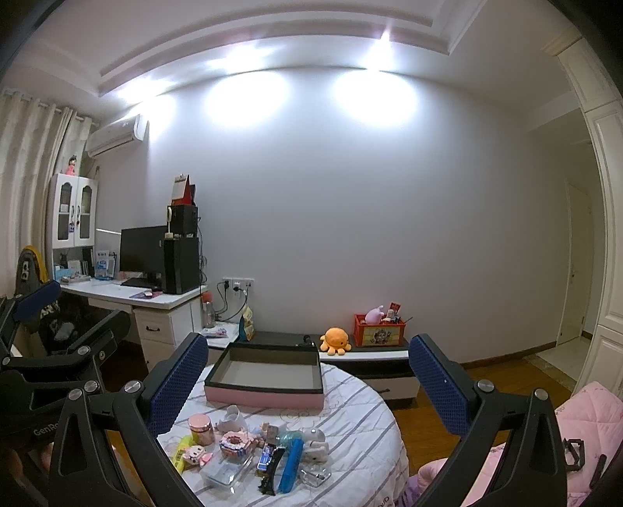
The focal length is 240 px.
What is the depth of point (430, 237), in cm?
159.5
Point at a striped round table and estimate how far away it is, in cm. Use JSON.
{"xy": [351, 394], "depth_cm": 53.0}
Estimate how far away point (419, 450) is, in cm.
91.3
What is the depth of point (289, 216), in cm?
162.6
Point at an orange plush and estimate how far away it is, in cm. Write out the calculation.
Pixel: (335, 340)
Edge pixels: (334, 327), (335, 355)
Apparent span = sqrt((335 - 334)^2 + (355 - 327)^2) = 28 px
Real span: about 17.2 cm
Depth = focal length * real span / apparent span = 240 * 17.2 / 28 = 147.4 cm
